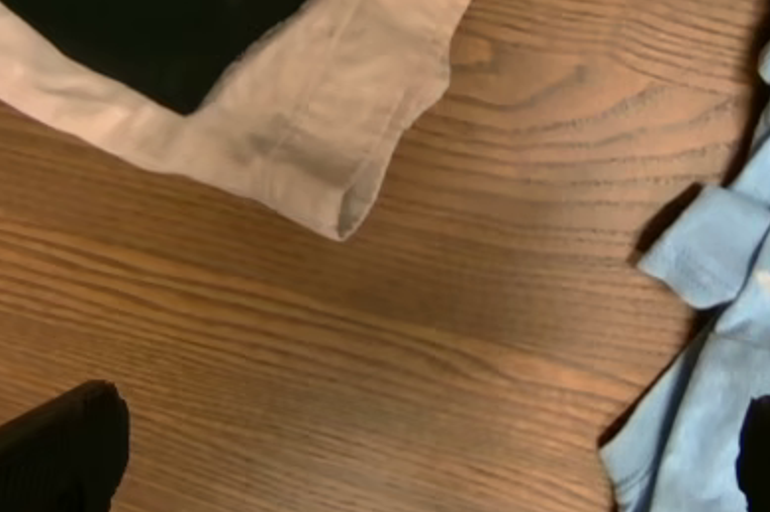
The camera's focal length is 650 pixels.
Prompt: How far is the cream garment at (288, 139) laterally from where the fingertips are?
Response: Taken left-right from the claw, the cream garment at (288, 139) is located 1.9 inches to the left.

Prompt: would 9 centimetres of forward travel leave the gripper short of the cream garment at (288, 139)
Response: yes

